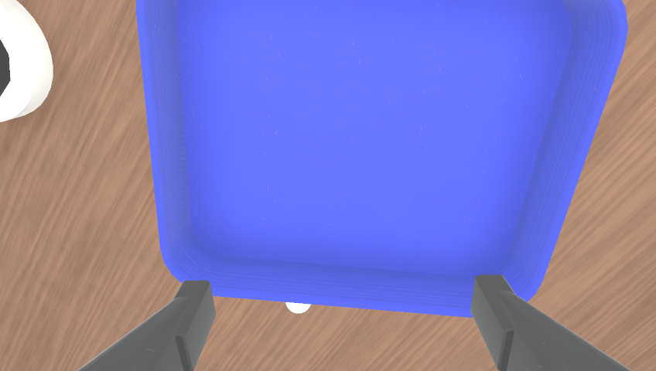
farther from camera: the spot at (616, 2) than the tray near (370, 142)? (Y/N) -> N
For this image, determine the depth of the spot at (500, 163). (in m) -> 0.279 m
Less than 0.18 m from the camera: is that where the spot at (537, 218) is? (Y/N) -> N
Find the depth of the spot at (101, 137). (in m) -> 0.285 m
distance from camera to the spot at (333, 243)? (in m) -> 0.309 m
